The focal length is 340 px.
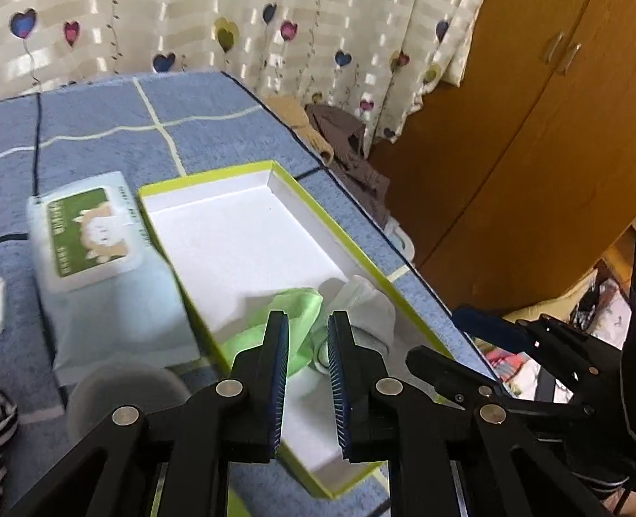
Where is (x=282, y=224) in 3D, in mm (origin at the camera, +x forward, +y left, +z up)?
(342, 36, 35)

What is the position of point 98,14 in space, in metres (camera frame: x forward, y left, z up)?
(0.377, 0.377, 0.415)

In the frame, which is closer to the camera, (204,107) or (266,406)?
(266,406)

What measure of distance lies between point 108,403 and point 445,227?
3.476 ft

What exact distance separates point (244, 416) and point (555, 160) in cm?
94.8

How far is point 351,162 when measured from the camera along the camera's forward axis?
84.4 centimetres

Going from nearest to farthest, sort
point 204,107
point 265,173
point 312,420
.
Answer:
point 312,420
point 265,173
point 204,107

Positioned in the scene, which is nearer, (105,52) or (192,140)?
(192,140)

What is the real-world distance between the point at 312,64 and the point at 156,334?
2.660 feet

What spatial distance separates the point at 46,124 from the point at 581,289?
127.4 cm

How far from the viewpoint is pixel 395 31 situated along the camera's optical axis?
715 mm

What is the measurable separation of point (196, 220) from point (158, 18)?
42.6 centimetres

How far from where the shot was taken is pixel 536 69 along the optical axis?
650 millimetres

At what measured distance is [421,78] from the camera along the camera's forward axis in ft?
2.655

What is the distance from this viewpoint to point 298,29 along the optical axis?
656 mm

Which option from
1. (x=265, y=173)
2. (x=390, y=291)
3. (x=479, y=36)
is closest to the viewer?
(x=390, y=291)

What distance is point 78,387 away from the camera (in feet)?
0.439

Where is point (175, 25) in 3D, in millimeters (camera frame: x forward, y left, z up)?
(463, 254, 415)

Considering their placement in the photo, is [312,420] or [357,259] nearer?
[312,420]

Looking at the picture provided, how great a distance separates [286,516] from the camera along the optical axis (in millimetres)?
174

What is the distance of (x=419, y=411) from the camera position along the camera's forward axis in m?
0.070

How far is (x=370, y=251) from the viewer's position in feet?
1.153

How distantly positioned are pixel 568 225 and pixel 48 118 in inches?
44.26
